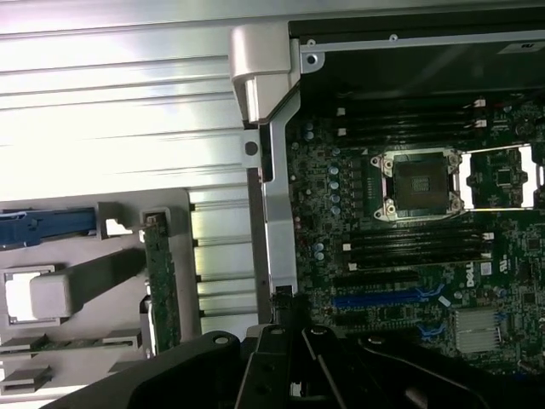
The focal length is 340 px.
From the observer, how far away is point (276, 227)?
7.98 inches

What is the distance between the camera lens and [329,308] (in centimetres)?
35.5

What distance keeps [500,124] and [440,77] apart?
112 millimetres

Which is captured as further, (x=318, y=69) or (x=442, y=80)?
(x=442, y=80)

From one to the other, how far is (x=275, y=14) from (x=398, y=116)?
173 millimetres

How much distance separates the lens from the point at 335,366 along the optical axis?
0.086 metres

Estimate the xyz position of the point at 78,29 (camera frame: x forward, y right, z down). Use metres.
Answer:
(0.366, -0.213, -0.198)

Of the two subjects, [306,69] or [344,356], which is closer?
[344,356]

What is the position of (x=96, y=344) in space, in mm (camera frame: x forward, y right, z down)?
(347, -183, 142)

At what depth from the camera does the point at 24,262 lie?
1.193 feet

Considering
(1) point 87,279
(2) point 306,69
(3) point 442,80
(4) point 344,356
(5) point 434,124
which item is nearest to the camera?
(4) point 344,356

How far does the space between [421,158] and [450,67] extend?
0.105 m

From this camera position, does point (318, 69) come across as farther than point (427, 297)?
No

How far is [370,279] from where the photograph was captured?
1.162 feet

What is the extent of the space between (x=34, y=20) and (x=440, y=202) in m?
0.484

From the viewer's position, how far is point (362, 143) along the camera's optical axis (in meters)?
0.350

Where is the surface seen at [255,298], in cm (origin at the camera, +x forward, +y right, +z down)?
(37.4, -1.8, 10.0)

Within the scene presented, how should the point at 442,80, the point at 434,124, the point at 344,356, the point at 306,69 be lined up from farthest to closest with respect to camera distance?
1. the point at 434,124
2. the point at 442,80
3. the point at 306,69
4. the point at 344,356

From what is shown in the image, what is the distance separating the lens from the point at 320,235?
1.159 feet

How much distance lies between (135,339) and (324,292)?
0.663ft

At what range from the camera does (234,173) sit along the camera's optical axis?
0.370m

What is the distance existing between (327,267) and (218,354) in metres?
0.272

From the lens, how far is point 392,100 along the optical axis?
13.68 inches
